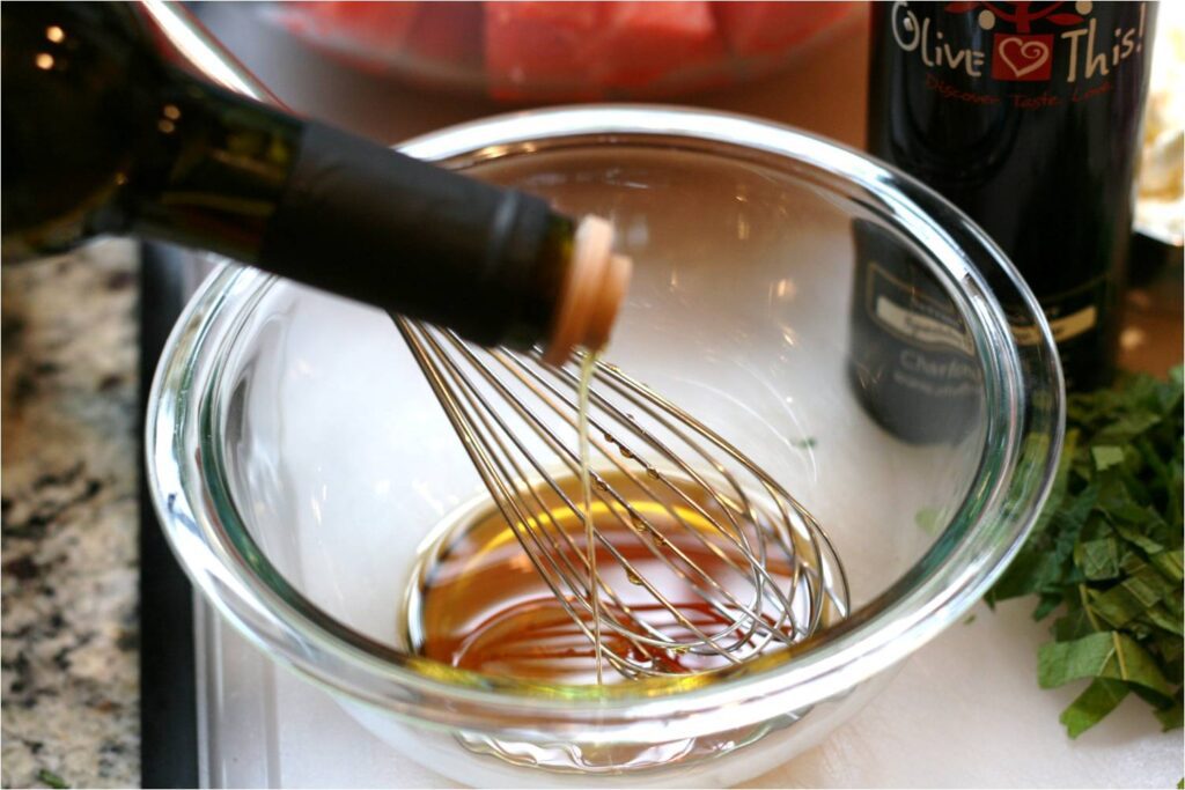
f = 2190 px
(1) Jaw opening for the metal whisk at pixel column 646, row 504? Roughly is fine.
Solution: 5 cm
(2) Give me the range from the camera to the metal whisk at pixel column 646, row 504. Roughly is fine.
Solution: 56 cm
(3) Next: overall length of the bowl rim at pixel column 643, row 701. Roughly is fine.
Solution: 19 cm
